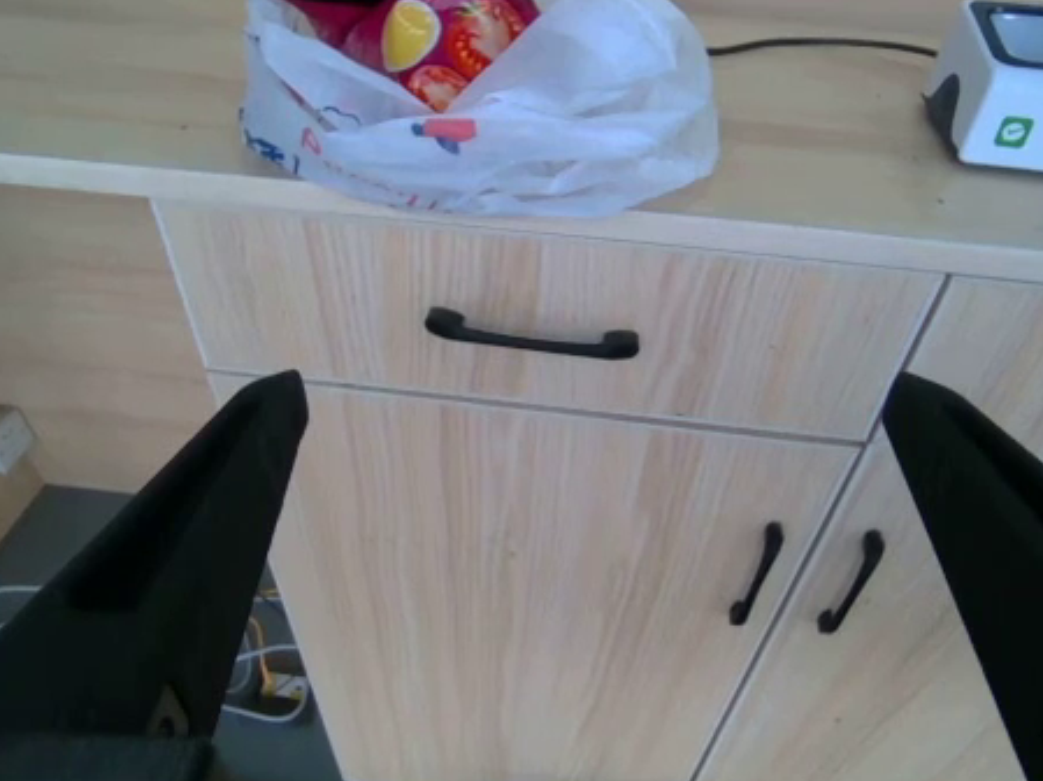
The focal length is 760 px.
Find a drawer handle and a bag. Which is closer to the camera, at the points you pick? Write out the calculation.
Drawer handle: pixel (616, 349), depth ≈ 45.8 cm
Bag: pixel (574, 133), depth ≈ 36.2 cm
Compare the depths: 36.2 < 45.8
Closer: bag
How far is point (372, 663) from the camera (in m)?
0.785
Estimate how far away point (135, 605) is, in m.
0.081
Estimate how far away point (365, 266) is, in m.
0.448
